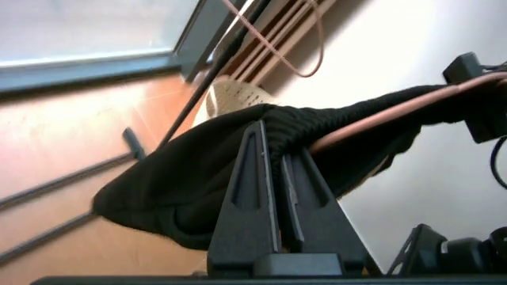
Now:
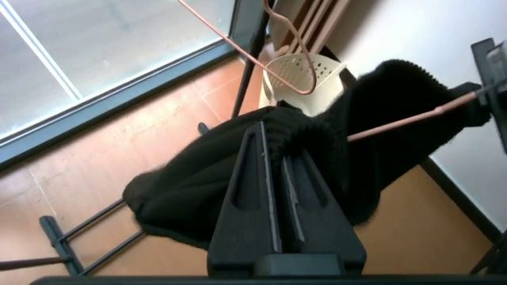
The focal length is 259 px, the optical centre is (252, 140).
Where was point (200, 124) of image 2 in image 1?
[127, 129]
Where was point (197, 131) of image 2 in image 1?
[122, 135]
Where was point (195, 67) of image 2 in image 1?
[131, 70]
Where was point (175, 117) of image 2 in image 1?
[97, 116]
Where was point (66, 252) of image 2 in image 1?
out of view
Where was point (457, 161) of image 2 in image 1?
[353, 200]
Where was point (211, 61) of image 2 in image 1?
[150, 69]
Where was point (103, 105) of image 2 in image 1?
[0, 81]
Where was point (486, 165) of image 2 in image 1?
[373, 205]
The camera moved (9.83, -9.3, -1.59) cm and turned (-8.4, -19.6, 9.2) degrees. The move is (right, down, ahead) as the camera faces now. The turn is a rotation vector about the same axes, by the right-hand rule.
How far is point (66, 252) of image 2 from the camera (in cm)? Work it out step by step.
Match in image 1: out of view, so can't triangulate
Estimated depth ≈ 99.2 cm
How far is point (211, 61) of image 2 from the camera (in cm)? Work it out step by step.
Match in image 1: (150, 69)
Lens distortion: small
With the camera's turn undone = (150, 69) rotated by (8.4, 19.6, -9.2) degrees = (228, 44)
Disparity in x = 228 - 211 = 17 px
Pixels from centre = 228 - 252 = -24 px
Depth = (focal length · move right - pixels from centre · move ahead) / disparity = (259 · 9.83 - (-24) · (-1.59)) / 17 = (2545.97 - 38.16) / 17 = 2507.81 / 17 = 147.5 cm
